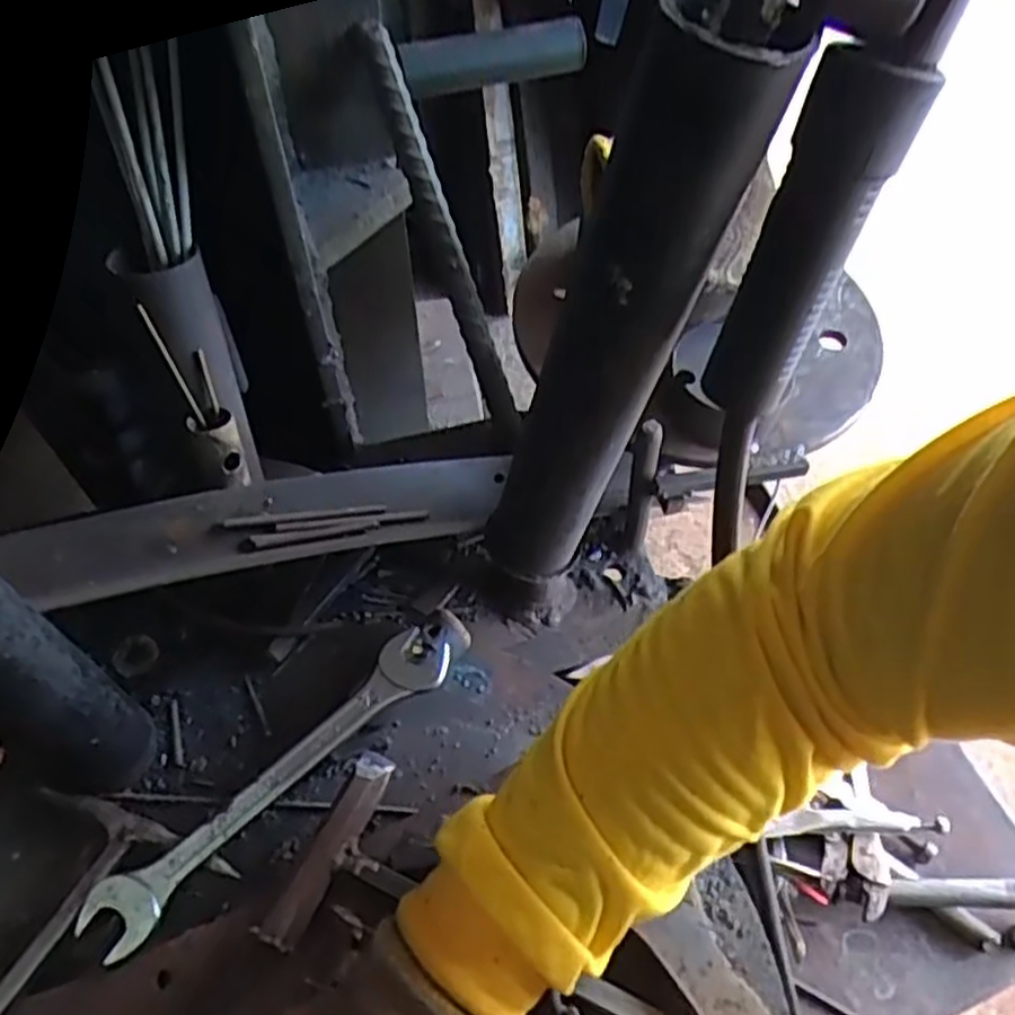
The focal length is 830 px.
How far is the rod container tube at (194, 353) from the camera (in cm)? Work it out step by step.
Edge pixels: (118, 251), (231, 485)
Actual size ≈ 14.7 cm
Size in pixels = √((231 - 118)² + (485 - 251)²) = 260 px
Depth = focal length × actual size / size in pixels = 830 × 14.7 / 260 = 46.9 cm
